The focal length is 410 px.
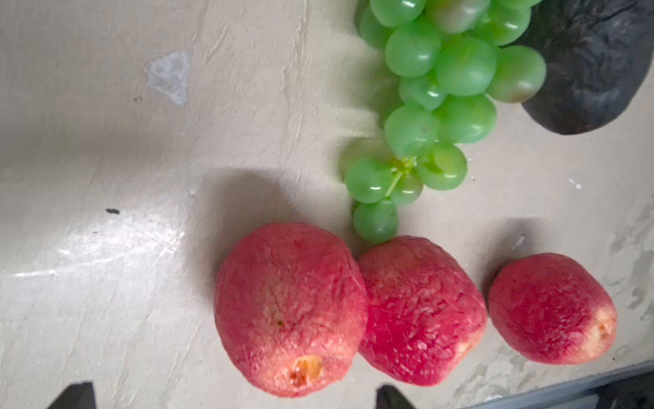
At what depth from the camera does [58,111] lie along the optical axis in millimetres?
116

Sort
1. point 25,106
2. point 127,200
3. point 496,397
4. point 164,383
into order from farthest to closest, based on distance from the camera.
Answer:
point 496,397 → point 164,383 → point 127,200 → point 25,106

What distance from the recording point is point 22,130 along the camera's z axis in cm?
11.1

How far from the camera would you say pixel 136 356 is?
0.518ft

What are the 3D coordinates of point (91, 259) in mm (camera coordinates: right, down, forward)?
(-87, 19, 136)

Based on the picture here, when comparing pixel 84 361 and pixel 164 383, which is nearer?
pixel 84 361

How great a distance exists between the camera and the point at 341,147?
183 millimetres

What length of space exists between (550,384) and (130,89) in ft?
1.16

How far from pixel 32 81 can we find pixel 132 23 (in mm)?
37

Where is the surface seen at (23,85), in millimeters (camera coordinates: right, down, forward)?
(-95, -35, 108)

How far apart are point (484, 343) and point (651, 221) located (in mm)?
158

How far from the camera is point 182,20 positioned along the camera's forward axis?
0.426 feet

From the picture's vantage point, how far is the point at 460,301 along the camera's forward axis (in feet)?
0.57

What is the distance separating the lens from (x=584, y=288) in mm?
242

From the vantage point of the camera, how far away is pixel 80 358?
5.70 inches

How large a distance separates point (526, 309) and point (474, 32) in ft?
0.47

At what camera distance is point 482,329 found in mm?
183

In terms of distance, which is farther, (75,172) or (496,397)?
(496,397)

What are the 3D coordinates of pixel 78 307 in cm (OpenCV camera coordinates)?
(-9.4, 3.7, 13.8)

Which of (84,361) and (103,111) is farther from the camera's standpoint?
(84,361)

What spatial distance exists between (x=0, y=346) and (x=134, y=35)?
11.5 centimetres

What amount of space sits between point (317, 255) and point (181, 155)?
60 mm

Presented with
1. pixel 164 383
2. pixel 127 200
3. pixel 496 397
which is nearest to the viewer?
pixel 127 200
